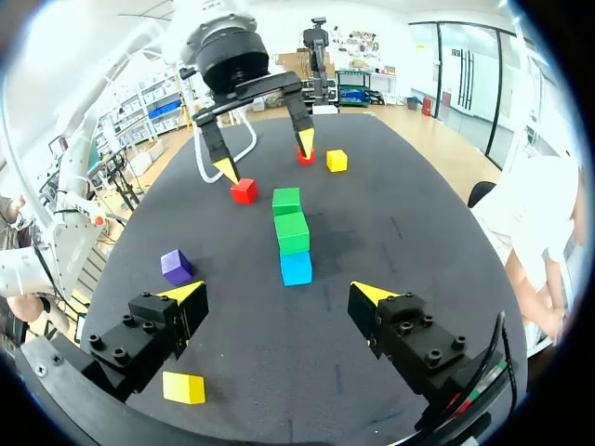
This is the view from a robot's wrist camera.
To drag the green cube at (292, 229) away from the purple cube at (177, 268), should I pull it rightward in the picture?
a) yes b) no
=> a) yes
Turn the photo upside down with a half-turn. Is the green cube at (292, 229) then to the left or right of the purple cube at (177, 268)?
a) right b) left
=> b) left
